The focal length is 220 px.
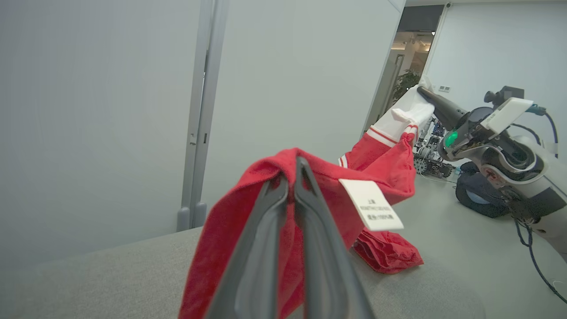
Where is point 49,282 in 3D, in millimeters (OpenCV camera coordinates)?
(-303, 171, 257)

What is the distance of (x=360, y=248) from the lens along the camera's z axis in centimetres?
44.7

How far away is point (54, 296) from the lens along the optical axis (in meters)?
0.24

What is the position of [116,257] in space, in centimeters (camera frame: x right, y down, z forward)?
(-25.5, 16.2, 31.9)

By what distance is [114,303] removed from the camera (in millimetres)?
258

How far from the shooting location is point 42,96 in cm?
36.6

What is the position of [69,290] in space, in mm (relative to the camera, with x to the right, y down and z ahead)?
(-273, 178, 256)

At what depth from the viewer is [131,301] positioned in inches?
10.42

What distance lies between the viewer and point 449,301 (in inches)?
15.97

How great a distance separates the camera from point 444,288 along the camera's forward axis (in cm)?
43.6

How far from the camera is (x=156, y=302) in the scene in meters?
0.27

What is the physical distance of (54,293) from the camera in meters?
0.25
